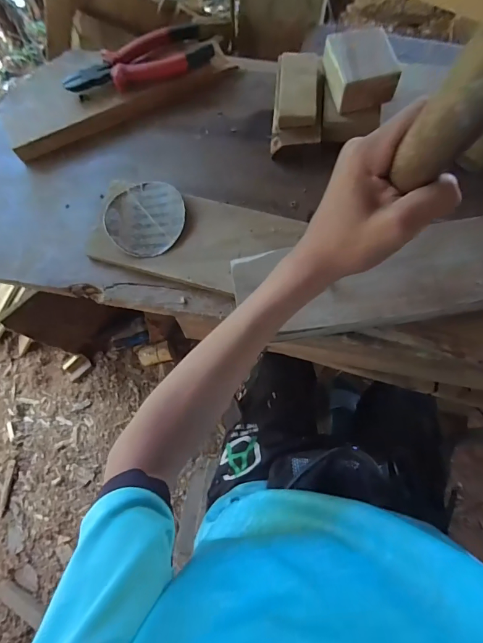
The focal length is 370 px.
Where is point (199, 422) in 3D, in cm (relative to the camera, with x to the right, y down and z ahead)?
(-3.1, 7.3, 27.0)

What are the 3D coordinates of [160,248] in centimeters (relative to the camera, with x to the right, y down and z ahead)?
(-9.0, -8.1, 41.1)

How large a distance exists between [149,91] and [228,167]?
14.9cm

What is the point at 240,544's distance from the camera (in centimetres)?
28.9

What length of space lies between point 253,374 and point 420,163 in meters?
0.473

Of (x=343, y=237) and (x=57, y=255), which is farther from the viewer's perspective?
(x=57, y=255)

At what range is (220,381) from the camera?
10.39 inches

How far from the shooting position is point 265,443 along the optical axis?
498 millimetres

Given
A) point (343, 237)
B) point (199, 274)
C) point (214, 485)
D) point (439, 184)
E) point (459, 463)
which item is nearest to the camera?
point (439, 184)

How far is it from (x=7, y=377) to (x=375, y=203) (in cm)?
149.1

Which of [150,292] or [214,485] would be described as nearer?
[150,292]

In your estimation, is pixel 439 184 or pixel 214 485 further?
pixel 214 485

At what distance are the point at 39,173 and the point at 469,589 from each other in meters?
0.577

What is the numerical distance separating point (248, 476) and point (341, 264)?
1.147 feet

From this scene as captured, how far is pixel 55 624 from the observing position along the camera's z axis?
18.6 centimetres

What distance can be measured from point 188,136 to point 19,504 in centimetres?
116.5

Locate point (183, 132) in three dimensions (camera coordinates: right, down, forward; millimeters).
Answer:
(-76, -247, 486)

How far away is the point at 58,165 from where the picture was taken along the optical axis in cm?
47.5

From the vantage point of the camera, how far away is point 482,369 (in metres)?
0.372

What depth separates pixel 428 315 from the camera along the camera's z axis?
344 mm

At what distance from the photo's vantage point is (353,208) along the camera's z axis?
8.36 inches

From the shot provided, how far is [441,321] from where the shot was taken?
14.46 inches

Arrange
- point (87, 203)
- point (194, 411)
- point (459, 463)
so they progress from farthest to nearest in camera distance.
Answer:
point (459, 463), point (87, 203), point (194, 411)
